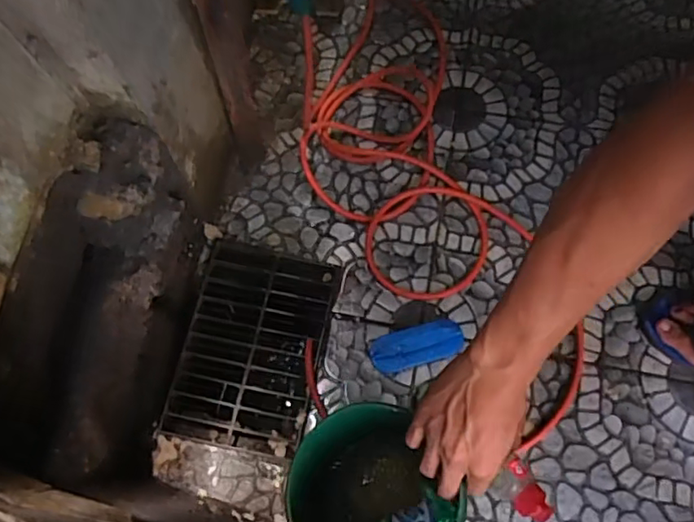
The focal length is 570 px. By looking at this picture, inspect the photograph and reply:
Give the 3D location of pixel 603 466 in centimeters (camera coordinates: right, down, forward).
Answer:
(34.7, 27.7, 77.1)

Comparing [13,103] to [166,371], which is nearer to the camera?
[13,103]

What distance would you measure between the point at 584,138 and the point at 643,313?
0.309m

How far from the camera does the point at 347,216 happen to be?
36.09 inches

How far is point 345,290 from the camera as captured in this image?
0.888m

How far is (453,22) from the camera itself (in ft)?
3.505

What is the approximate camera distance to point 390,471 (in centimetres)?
68.9

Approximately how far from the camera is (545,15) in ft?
3.467

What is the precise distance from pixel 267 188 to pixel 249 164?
5.4 centimetres

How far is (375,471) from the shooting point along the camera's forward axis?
687 millimetres

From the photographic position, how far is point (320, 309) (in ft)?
2.895

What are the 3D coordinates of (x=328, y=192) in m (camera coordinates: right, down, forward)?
(-0.030, -0.113, 0.945)

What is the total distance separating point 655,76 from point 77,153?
3.036ft

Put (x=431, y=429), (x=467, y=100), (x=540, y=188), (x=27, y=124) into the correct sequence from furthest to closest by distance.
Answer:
(x=467, y=100) → (x=540, y=188) → (x=27, y=124) → (x=431, y=429)

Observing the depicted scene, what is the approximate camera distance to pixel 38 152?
58.9cm

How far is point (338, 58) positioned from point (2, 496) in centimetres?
86.5

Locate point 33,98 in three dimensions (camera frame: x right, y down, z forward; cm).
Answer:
(-31.5, -16.3, 57.3)

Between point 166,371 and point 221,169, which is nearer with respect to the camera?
point 166,371

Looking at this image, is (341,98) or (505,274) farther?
(341,98)

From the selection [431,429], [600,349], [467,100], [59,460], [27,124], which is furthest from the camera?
[467,100]

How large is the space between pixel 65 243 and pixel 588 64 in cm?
89.6

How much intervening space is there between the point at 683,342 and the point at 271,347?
0.589 meters

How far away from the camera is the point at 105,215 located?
2.212 ft
